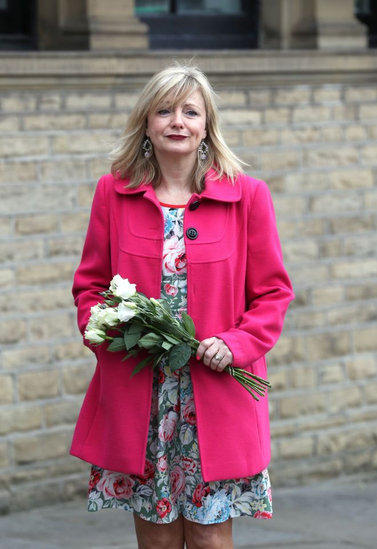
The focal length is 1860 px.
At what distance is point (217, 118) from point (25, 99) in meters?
3.77

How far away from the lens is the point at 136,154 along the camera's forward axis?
6.48 meters

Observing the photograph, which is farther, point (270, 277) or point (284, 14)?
point (284, 14)

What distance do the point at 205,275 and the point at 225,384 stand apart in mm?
375

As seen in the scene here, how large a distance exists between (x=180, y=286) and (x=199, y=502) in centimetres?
73

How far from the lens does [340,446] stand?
12.2 metres

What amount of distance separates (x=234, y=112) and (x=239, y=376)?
17.2ft

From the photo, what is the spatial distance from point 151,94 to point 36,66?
385 cm

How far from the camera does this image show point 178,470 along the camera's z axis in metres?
6.36

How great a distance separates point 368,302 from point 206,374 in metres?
6.09

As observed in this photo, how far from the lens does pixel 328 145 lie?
11.8 metres

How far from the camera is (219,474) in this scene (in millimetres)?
6150

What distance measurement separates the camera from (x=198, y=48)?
39.4ft

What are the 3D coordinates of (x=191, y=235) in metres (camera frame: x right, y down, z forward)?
(0.01, -0.13, 6.19)

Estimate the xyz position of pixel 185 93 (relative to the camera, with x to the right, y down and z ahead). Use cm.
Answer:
(-1, -60, 613)

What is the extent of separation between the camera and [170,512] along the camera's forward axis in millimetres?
6310

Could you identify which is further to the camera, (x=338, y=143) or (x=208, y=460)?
(x=338, y=143)

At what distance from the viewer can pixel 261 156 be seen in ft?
37.4

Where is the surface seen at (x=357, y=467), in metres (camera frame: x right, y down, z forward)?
(1.12, 1.28, 12.31)

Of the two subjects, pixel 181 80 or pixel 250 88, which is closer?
pixel 181 80

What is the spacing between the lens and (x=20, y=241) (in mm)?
10154
